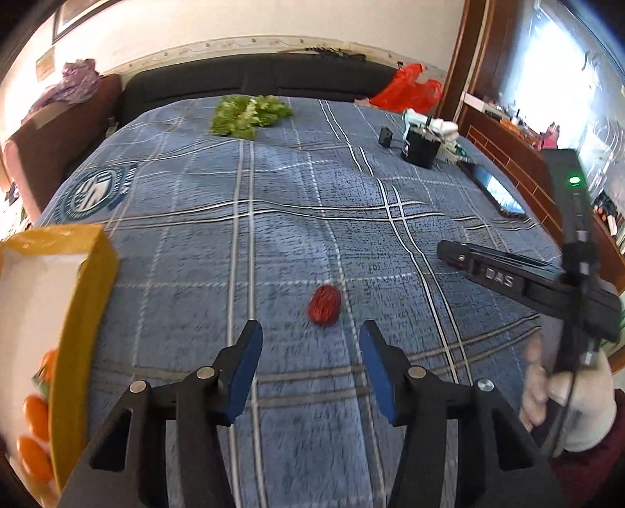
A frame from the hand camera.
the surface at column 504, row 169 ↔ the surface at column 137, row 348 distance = 126 cm
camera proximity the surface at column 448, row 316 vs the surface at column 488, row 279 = The surface at column 488, row 279
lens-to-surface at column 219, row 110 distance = 36 cm
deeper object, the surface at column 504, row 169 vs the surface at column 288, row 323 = The surface at column 504, row 169
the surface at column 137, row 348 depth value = 13 cm
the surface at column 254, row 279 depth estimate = 17 cm
